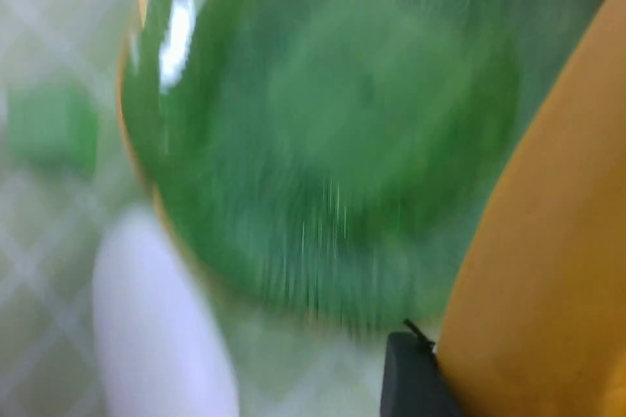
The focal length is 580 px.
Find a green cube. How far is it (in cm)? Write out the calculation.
Position in the image: (53, 128)
Edges: (7, 128), (98, 128)
Size in the image = 98 − 7 = 91 px
Actual size ≈ 4.5 cm
Distance from the camera = focal length × actual size / size in the image = 580 × 4.5 / 91 = 28.7 cm
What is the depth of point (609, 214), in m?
0.073
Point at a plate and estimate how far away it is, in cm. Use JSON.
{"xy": [321, 152], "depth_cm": 28.1}
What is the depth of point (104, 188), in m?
0.297
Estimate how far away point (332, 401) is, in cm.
25.6
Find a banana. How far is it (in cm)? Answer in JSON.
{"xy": [567, 248], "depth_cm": 7.6}
